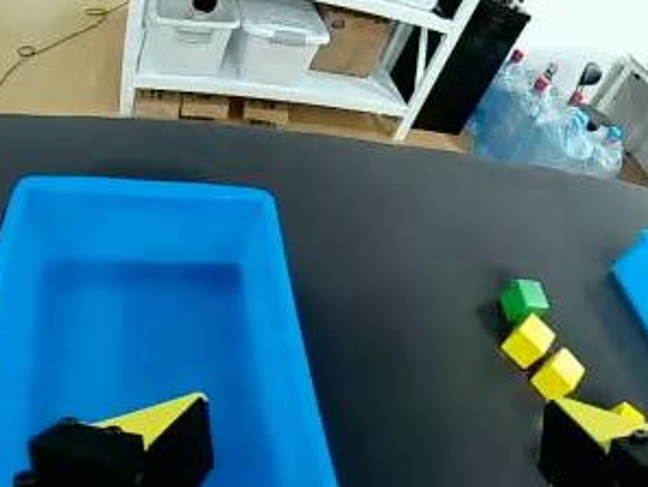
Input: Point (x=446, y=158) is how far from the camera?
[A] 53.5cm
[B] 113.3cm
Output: A
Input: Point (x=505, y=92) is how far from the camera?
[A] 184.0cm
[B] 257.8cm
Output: A
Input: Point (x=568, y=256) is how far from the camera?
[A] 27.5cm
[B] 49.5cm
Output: B
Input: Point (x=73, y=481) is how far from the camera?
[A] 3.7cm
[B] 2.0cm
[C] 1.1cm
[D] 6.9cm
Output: D
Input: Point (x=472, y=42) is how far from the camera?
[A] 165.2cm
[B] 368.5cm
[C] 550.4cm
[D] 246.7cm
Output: A
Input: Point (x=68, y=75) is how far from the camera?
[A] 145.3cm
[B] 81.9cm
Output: A
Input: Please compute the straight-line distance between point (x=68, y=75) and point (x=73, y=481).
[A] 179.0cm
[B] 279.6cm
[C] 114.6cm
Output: A
